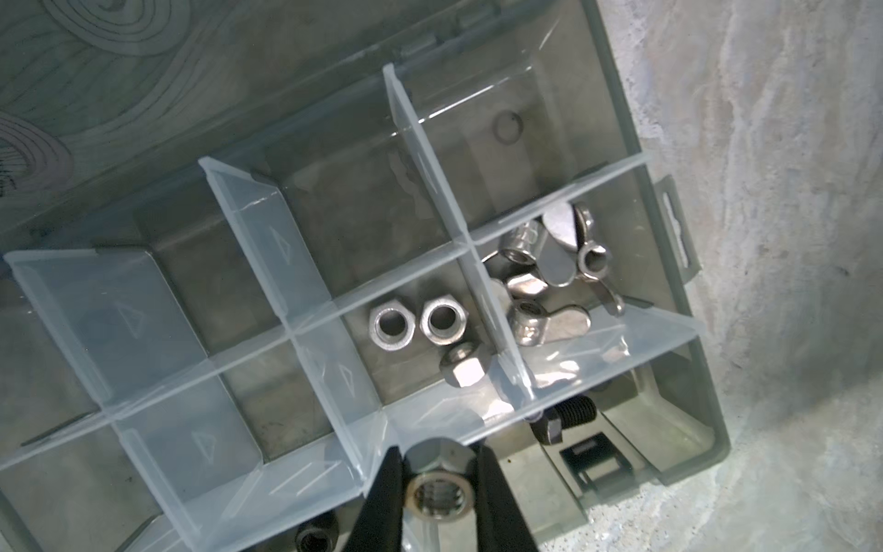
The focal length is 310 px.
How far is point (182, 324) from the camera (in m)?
0.16
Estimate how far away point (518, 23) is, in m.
0.12
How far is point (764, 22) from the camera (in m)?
0.16
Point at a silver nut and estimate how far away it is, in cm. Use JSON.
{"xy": [391, 319], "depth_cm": 17.1}
